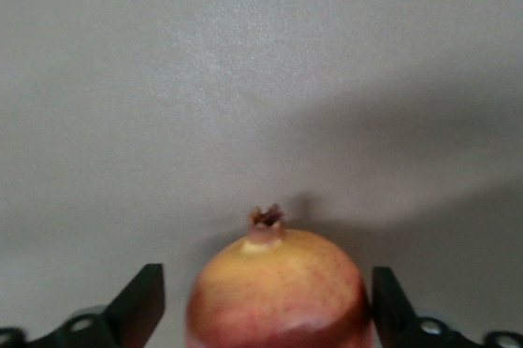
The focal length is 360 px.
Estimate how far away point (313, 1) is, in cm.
16.5
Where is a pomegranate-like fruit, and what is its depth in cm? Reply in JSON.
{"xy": [278, 300], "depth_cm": 12.5}
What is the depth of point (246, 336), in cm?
12.0
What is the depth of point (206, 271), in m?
0.143
